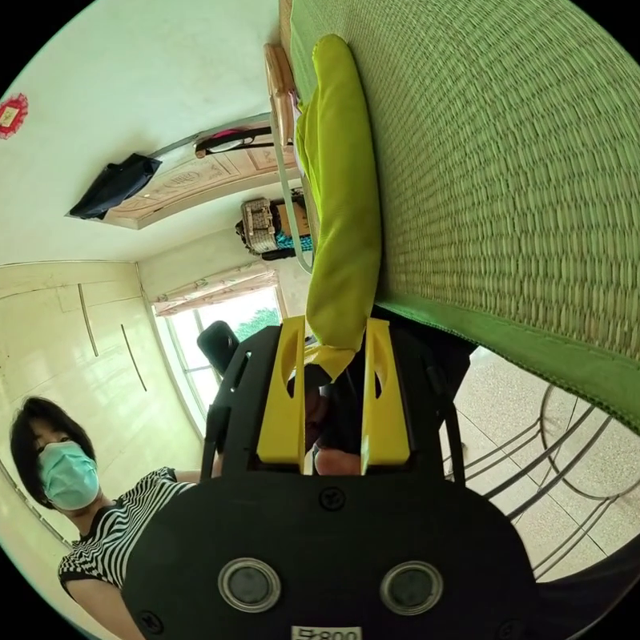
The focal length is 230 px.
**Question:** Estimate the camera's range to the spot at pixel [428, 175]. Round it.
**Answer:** 15cm.

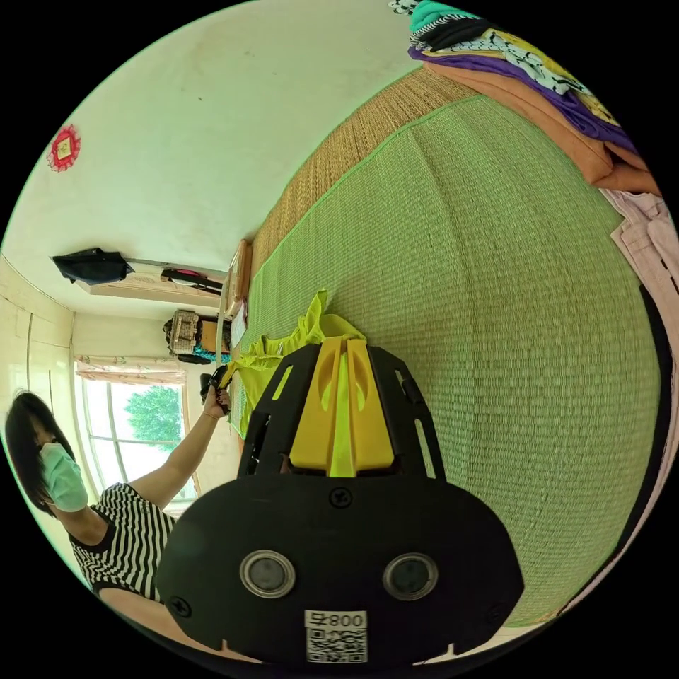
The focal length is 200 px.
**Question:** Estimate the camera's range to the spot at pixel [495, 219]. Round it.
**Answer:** 16cm.

